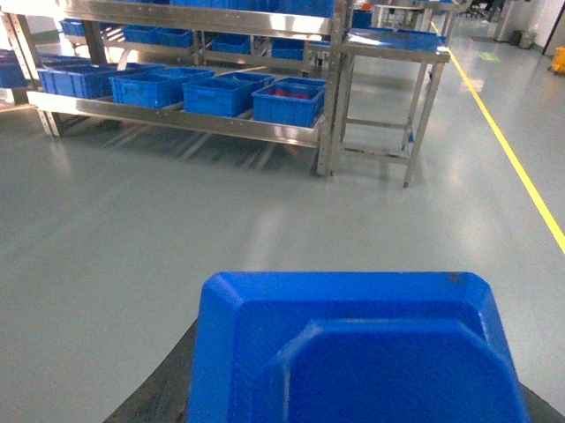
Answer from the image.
(1) From the camera, how far is point 245,262, in feet? Answer in JSON.
Solution: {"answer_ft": 5.3}
(2) Say the depth of point 156,102. [feet] Answer in JSON.
Solution: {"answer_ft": 6.9}
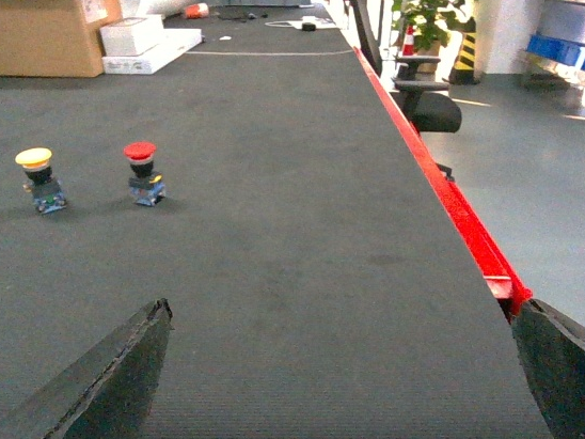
(3) From the camera, how far is point 435,396, in feet? Answer in JSON.
Solution: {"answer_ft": 1.1}
(4) Say the depth of point 190,128. [feet] Answer in JSON.
Solution: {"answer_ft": 2.8}
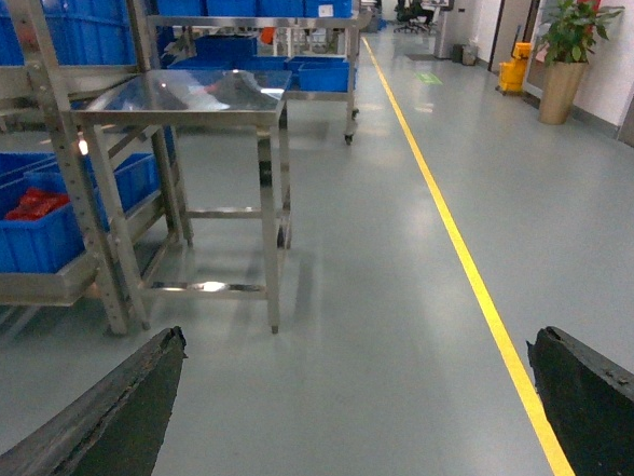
(5) From the camera, how far is point 575,404, in feet? Answer in JSON.
Solution: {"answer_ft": 0.3}
(6) Say the depth of point 176,198. [feet] Answer in JSON.
Solution: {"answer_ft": 6.3}
